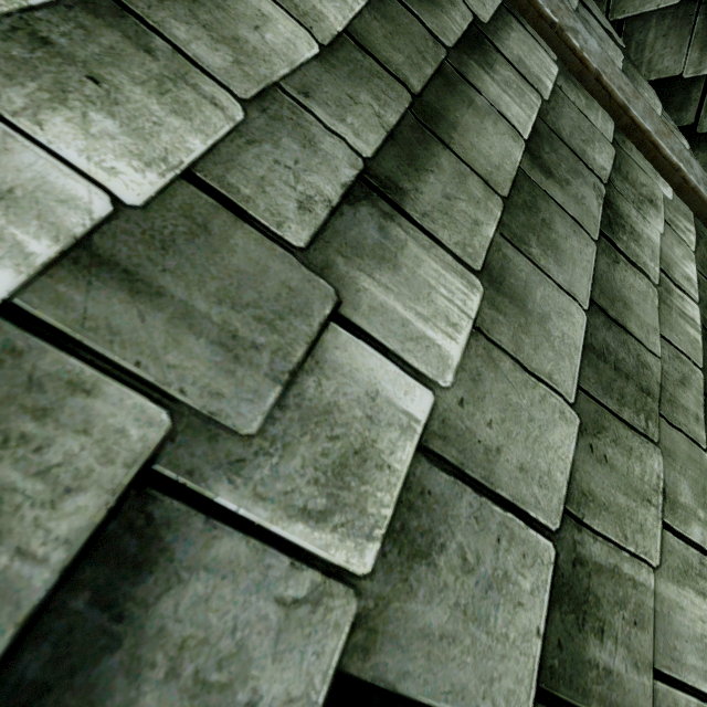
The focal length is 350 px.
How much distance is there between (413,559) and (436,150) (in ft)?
6.69

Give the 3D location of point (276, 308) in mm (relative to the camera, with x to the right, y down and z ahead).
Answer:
(-278, -162, 1281)

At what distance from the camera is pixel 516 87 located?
2.67 meters

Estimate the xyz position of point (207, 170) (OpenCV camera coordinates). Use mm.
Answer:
(-550, -686, 1327)

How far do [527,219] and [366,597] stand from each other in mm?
2232

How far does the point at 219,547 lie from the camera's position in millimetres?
1007

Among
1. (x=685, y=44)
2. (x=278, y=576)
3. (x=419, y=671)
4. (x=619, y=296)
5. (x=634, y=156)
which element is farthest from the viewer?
(x=685, y=44)

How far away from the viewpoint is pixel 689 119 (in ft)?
14.2

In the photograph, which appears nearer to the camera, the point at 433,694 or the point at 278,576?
the point at 278,576

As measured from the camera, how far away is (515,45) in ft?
9.46

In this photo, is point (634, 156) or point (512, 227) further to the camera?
point (634, 156)

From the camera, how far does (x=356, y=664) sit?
3.56 ft

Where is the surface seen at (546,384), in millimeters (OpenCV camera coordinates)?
(1015, 166, 1861)

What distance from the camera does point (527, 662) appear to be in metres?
1.35

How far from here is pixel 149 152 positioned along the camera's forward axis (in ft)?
4.03

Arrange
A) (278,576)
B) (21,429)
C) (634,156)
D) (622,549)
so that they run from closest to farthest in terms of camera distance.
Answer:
(21,429), (278,576), (622,549), (634,156)

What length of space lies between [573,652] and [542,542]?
427 mm

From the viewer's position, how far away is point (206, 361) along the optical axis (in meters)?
1.13

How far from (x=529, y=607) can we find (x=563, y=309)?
5.13 ft

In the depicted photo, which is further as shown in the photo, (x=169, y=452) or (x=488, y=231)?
(x=488, y=231)

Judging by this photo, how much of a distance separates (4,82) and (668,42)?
631 cm

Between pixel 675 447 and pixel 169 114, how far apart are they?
330 centimetres

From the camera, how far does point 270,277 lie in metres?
1.31
